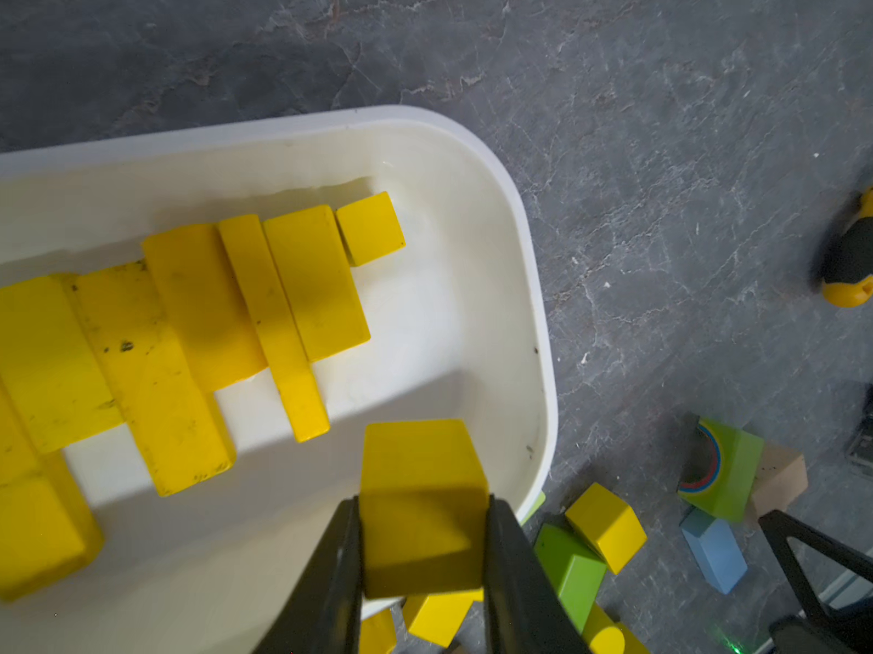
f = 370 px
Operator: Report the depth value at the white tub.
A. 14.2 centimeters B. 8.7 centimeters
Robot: A
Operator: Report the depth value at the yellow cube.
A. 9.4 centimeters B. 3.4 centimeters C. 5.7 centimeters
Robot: A
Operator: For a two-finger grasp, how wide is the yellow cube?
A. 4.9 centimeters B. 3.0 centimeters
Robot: B
